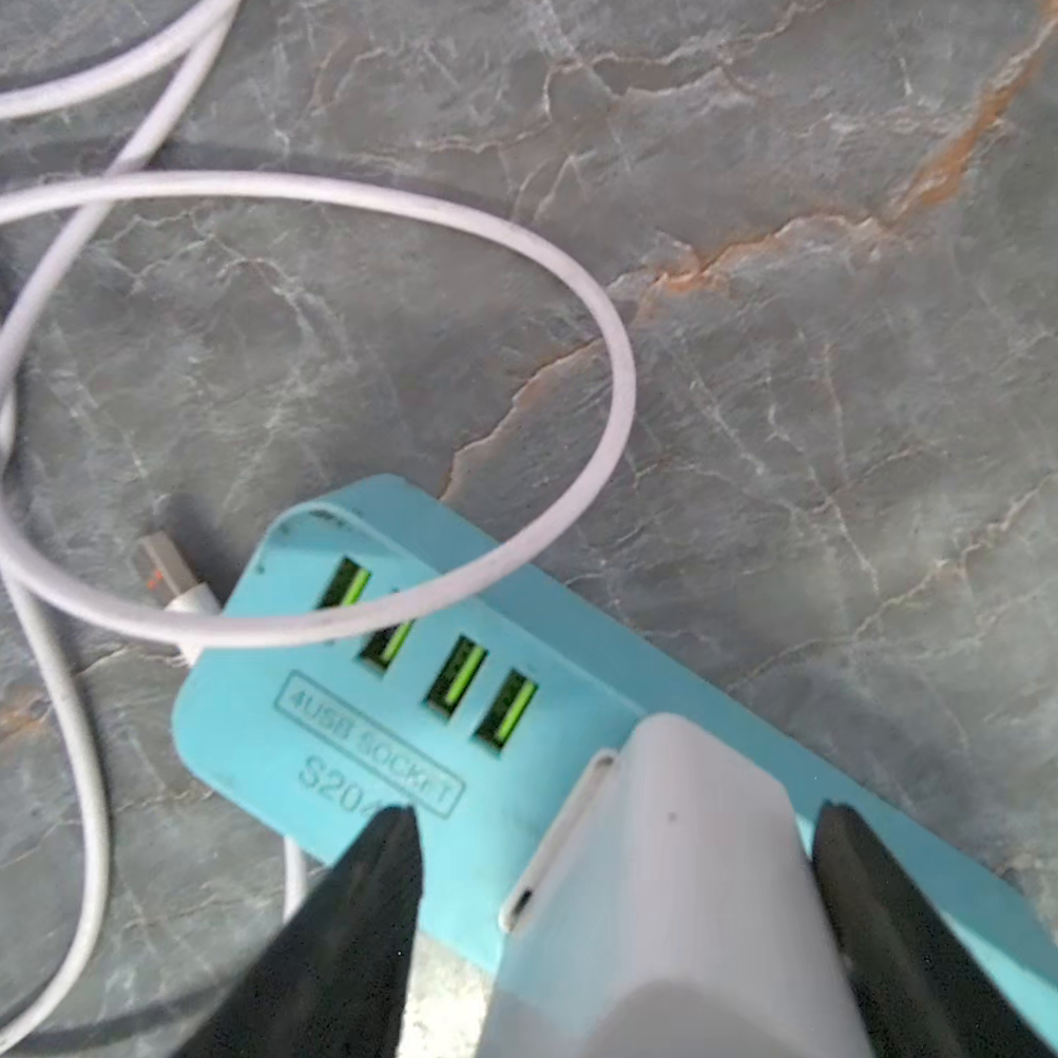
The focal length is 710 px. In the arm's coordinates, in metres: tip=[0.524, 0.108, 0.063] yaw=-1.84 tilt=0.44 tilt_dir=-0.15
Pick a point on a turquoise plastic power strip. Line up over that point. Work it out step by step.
Turquoise plastic power strip: at (458, 714)
Where the gripper would land: (615, 797)
Error right in the image ≈ -0.026 m
Error up in the image ≈ 0.011 m
Image right, in the arm's axes = (cos(yaw), sin(yaw)) = (cos(-1.84), sin(-1.84)) = (-0.266, -0.964)
Image up, in the arm's axes = (-sin(yaw), cos(yaw)) = (0.964, -0.266)
Move = error right × image right + error up × image up = -0.026 × (-0.266, -0.964) + 0.011 × (0.964, -0.266) = (0.018, 0.022) m
Target = tip + move = (0.524, 0.108) + (0.018, 0.022) = (0.542, 0.130) m
Distance to move = √(0.018² + 0.022²) = 0.028 m
Already lined up (within 0.02 m)? 0.028 ≥ 0.02, so no
